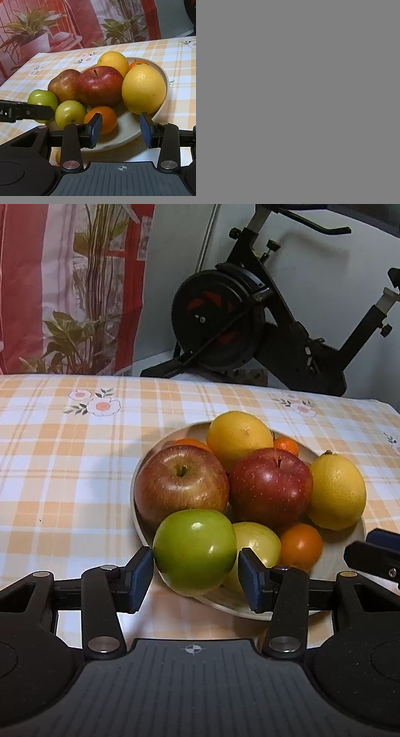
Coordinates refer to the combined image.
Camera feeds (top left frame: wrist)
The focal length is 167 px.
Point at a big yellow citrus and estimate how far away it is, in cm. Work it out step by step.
Pixel: (144, 92)
Edges: (136, 113), (152, 66)
Size in the image = sqrt((152 - 136)**2 + (113 - 66)**2) = 50 px
True size ~ 6.0 cm
Depth = focal length * true size / size in the image = 167 * 6.0 / 50 = 20.0 cm
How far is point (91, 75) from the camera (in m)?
0.221
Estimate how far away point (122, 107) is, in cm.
23.9
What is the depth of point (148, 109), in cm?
18.7
